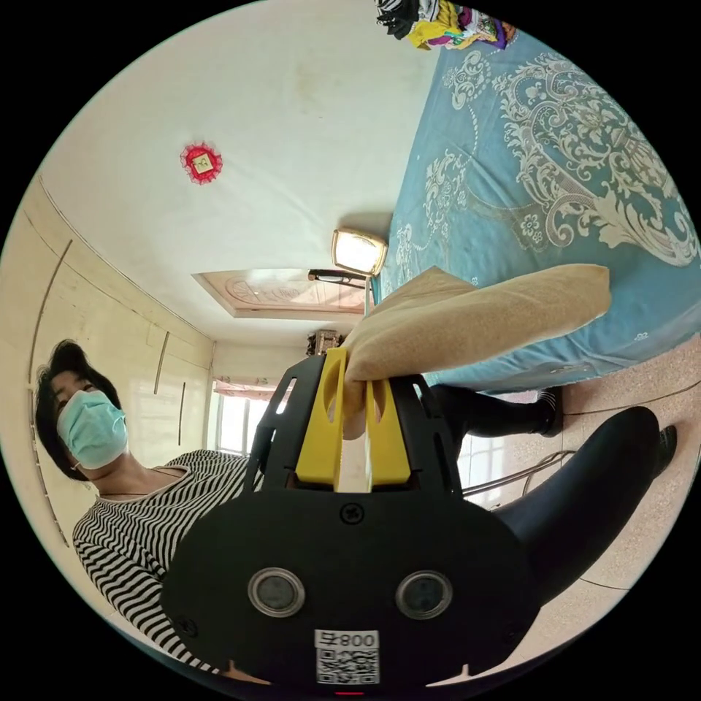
closest between pixel (241, 255) and pixel (328, 323): Pixel (241, 255).
z offset pixel (177, 307) from pixel (319, 283): 0.30 m.
estimated depth of pixel (315, 229): 1.08 m.
line length pixel (315, 229) to pixel (241, 255): 0.63 m.
pixel (399, 462) range from camera: 0.06 m.
camera-to-pixel (171, 384) distance: 2.30 m.
